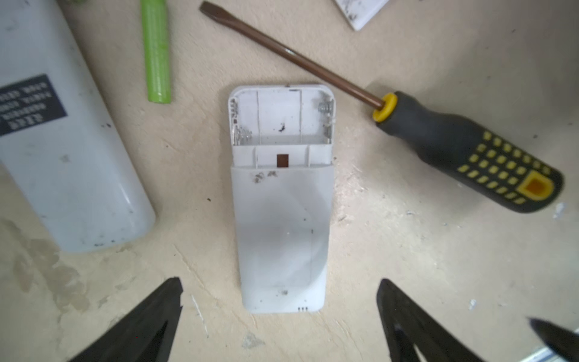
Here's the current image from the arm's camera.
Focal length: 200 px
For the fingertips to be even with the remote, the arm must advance 2.9 centimeters.
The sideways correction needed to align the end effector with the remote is 0.3 centimeters right.
